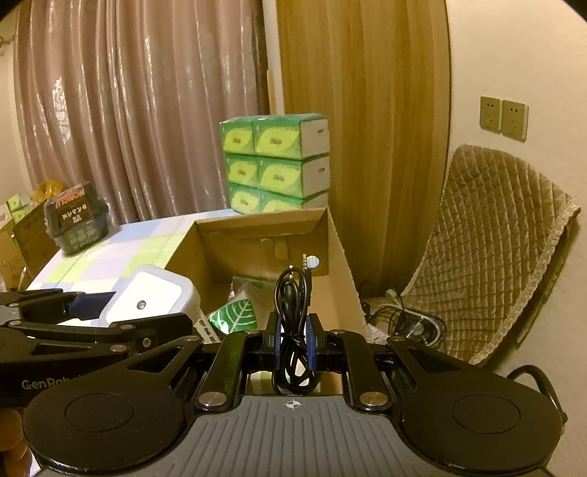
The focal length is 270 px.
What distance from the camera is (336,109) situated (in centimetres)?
61.9

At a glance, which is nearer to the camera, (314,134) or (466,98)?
(314,134)

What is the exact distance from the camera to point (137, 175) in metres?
1.364

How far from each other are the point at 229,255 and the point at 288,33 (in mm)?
543

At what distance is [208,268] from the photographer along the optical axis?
441mm

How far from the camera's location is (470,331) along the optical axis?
557 mm

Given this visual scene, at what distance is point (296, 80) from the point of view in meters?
0.574

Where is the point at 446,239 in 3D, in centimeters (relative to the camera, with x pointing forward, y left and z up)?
(68.0, -42.9, 4.1)

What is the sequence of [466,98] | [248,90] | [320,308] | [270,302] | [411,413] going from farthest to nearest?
[248,90], [466,98], [320,308], [270,302], [411,413]

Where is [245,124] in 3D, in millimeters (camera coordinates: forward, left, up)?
(543, 100, 279)

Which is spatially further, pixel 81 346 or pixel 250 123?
pixel 250 123

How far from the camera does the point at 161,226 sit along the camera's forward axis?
0.691 m

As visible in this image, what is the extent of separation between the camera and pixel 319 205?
57.9cm

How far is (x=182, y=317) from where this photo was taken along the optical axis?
0.482 feet

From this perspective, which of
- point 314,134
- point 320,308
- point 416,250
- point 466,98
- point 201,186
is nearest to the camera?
point 320,308

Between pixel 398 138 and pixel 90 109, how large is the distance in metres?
1.596

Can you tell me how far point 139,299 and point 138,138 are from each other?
58.90 inches

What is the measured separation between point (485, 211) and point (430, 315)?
13.24 inches

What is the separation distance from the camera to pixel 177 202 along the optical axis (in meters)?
1.514

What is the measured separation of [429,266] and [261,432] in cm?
83.6

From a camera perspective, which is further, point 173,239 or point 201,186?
point 201,186

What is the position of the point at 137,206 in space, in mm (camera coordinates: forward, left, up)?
(1450, 933, 288)

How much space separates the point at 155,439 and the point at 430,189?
0.892 metres
